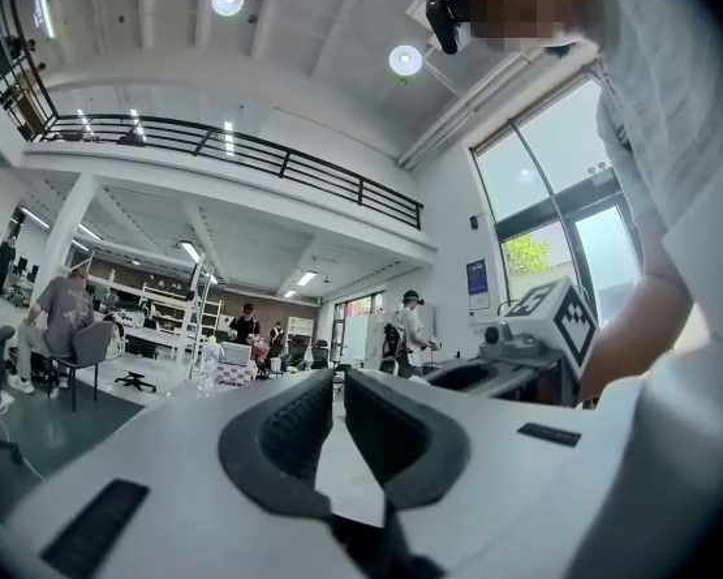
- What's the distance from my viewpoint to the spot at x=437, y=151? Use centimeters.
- The camera sees the spot at x=437, y=151 at a depth of 333.8 centimeters.
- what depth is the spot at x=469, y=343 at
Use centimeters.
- The z-distance from the camera to the spot at x=469, y=343 is 240.1 centimeters.
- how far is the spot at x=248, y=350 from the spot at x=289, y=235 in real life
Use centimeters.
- Between the spot at x=289, y=235 and the spot at x=248, y=350, the distance is 185.7 centimeters.
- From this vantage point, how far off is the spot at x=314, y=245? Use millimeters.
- The spot at x=314, y=245 appears at a camera distance of 3067 millimeters.
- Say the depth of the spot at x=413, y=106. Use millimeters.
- The camera is separated from the spot at x=413, y=106 by 3081 millimeters.
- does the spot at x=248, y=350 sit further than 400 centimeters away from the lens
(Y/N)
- N.
